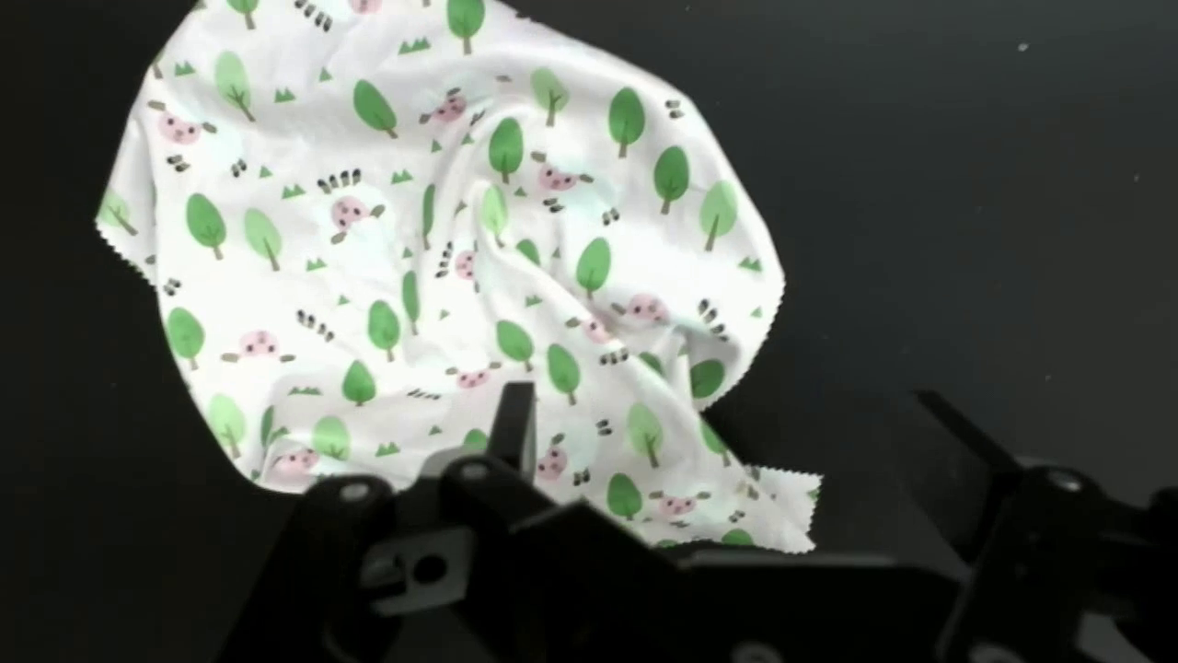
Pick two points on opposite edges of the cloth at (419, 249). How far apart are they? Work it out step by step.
Physical size ≈ 25.3 cm
Opposite edges: (101, 204), (778, 301)
Size in pixels = √((778 - 101)² + (301 - 204)²) = 684 px
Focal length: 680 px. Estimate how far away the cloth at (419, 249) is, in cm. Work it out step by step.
Distance = focal length × physical size / size in pixels = 680 × 25.3 / 684 = 25.2 cm
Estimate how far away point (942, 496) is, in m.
0.14
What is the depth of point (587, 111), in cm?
23.1
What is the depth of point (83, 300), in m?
0.27
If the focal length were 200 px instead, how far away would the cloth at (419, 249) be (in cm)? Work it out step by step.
Distance = focal length × physical size / size in pixels = 200 × 25.3 / 684 = 7.4 cm
